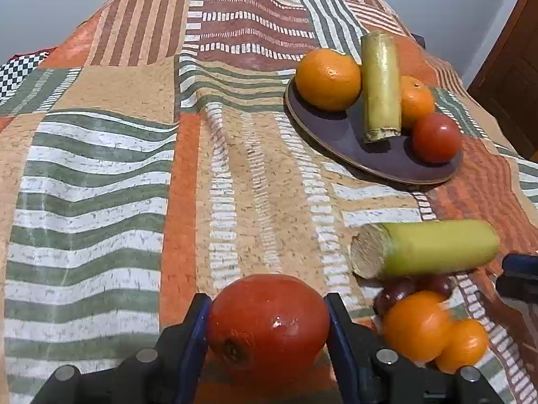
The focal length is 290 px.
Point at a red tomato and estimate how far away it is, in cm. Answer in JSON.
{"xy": [269, 323], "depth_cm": 9.0}
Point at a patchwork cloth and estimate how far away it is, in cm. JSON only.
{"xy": [146, 170], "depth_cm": 18.6}
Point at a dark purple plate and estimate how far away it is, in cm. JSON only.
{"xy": [339, 132], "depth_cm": 25.2}
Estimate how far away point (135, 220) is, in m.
0.162
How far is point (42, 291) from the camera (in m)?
0.137
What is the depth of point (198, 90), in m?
0.243
